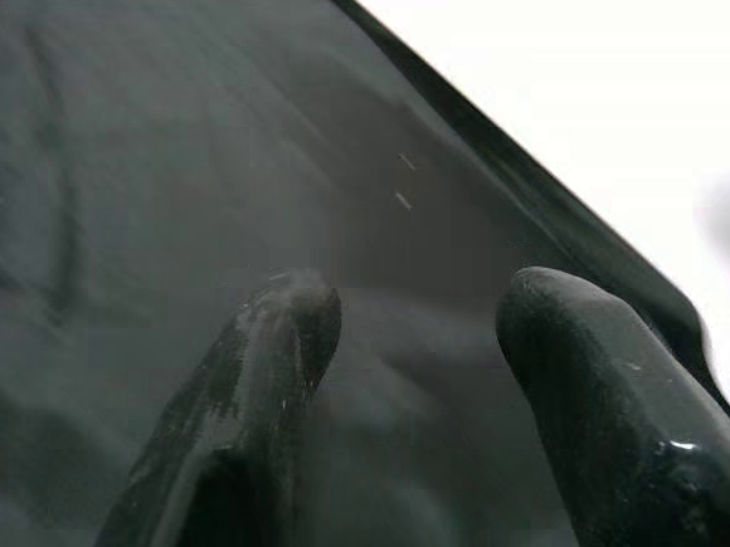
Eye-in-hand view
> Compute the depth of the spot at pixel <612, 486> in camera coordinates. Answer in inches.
2.4 inches
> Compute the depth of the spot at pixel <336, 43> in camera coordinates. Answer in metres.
0.309 metres
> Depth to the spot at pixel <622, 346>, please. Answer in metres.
0.066 metres
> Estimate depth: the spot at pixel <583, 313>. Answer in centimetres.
7.3 centimetres
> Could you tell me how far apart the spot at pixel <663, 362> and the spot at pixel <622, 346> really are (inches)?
0.2 inches
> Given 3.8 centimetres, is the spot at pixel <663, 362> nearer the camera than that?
no
